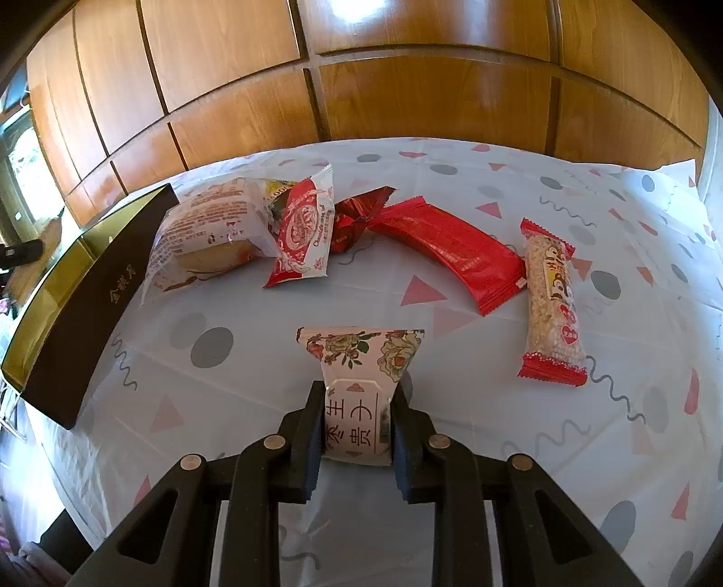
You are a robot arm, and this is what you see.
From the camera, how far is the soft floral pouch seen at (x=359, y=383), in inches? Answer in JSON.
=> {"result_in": 3.8}
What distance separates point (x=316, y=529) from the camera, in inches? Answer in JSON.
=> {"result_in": 3.3}
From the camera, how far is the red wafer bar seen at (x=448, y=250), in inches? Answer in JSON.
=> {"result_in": 6.5}
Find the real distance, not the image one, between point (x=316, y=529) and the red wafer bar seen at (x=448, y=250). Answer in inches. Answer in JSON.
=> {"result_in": 6.5}
